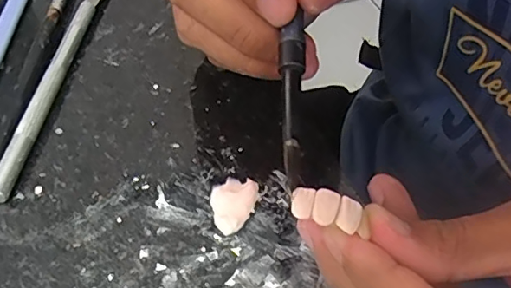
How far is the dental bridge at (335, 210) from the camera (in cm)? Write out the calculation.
Opposite edges: (291, 197), (367, 221)
Physical size: about 2.3 cm
Size in pixels = sqrt((367 - 291)^2 + (221 - 197)^2) = 80 px
Focal length: about 520 px
Depth = focal length * physical size / size in pixels = 520 * 2.3 / 80 = 14.9 cm
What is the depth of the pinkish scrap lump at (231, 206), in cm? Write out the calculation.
Opposite edges: (229, 177), (229, 235)
Physical size: about 2.1 cm
Size in pixels = 235 - 177 = 58 px
Depth = focal length * physical size / size in pixels = 520 * 2.1 / 58 = 18.8 cm
